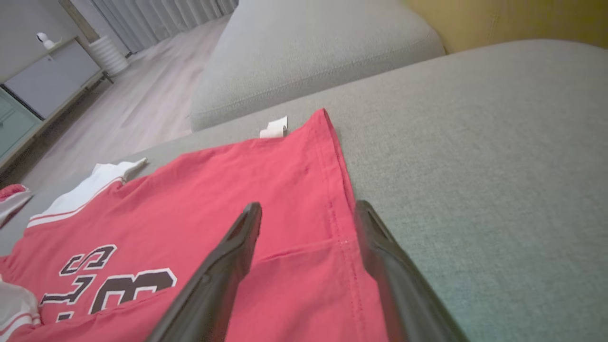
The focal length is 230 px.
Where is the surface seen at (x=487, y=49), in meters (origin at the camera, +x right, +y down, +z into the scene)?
(0.241, -0.186, 0.297)

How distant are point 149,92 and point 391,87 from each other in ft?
6.884

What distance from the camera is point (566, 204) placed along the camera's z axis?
0.137 metres

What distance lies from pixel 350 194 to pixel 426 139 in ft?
0.283

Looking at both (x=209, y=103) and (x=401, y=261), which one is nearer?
(x=401, y=261)

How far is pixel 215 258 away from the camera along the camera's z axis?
7.6 centimetres

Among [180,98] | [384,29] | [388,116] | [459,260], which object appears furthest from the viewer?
[180,98]

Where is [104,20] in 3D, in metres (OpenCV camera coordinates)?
(-2.532, -2.145, 2.800)

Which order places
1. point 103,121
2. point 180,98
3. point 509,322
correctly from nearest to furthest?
point 509,322
point 180,98
point 103,121

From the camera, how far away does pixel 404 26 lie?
0.435 m

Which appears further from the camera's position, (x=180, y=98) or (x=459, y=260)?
(x=180, y=98)

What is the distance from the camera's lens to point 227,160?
0.777 feet

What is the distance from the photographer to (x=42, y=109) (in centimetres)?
167.6

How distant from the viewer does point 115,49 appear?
8.277 ft

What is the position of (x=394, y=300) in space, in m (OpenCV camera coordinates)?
(0.026, 0.032, 0.066)

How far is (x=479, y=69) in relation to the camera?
0.252 meters

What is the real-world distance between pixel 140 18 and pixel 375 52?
3853 millimetres

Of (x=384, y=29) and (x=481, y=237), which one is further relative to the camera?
(x=384, y=29)

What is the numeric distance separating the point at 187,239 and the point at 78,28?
3603mm

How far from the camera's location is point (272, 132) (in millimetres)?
249

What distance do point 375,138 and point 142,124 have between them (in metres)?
1.668

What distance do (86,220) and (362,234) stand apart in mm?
313

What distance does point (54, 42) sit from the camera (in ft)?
6.897
